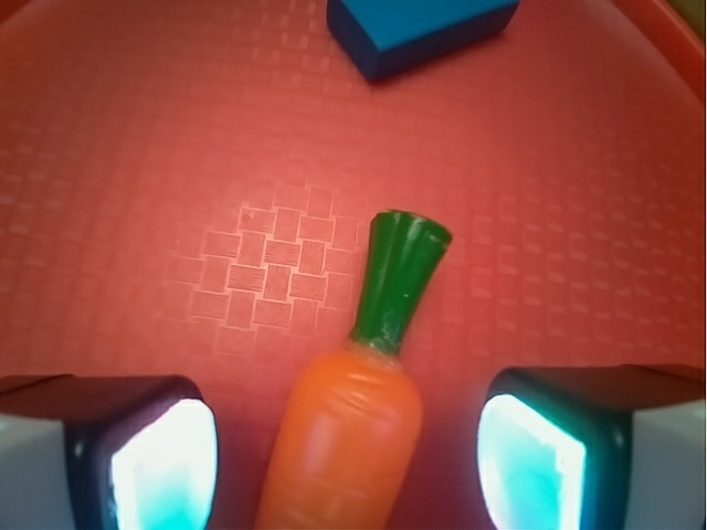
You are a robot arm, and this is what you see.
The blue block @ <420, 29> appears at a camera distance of 107 mm.
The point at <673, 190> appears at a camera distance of 119 mm.
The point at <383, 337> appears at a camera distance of 78 mm.
